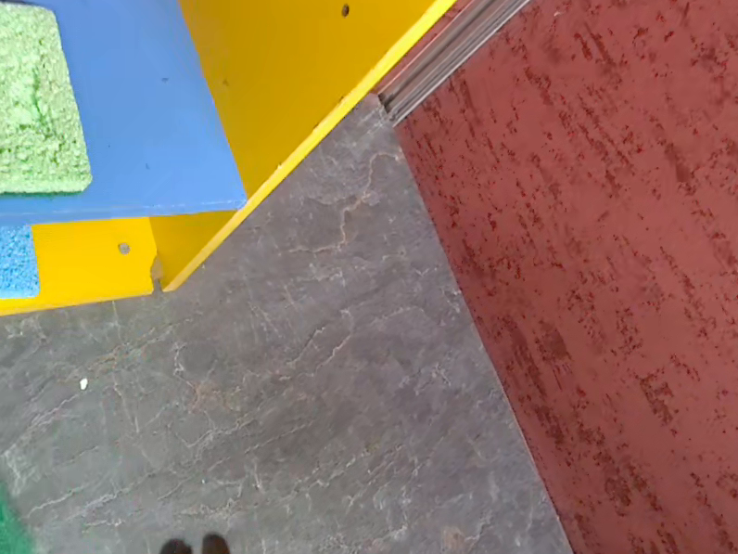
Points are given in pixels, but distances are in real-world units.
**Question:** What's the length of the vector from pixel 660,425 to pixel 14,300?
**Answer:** Approx. 0.598 m

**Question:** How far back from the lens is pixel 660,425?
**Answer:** Approx. 0.701 m

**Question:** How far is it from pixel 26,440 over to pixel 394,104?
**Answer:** Approx. 0.632 m

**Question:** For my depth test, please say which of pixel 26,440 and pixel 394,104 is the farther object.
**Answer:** Pixel 394,104

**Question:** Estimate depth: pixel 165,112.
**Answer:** Approx. 0.389 m

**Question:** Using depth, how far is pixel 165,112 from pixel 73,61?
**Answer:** Approx. 0.067 m

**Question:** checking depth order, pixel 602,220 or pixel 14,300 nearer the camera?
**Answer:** Pixel 14,300

